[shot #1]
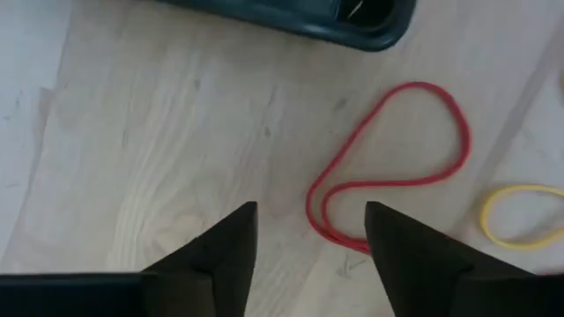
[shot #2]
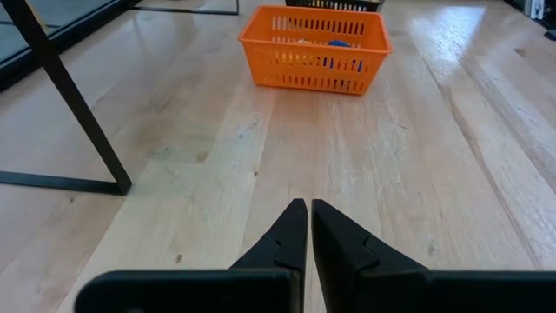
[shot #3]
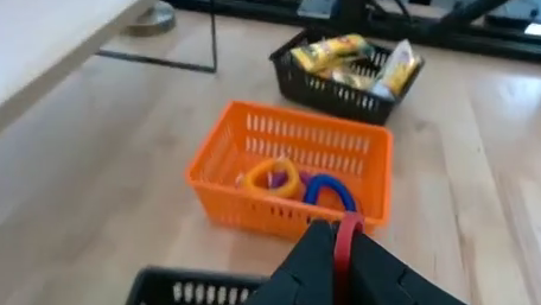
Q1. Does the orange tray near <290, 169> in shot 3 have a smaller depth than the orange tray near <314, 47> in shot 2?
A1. no

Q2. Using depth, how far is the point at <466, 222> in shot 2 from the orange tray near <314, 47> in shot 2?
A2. 20.2cm

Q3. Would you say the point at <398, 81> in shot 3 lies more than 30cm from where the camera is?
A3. yes

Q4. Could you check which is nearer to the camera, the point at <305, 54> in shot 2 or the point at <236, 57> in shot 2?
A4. the point at <305, 54> in shot 2

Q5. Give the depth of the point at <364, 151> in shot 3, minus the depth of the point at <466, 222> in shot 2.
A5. 15.6cm

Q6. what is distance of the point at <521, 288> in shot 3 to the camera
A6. 29.5cm

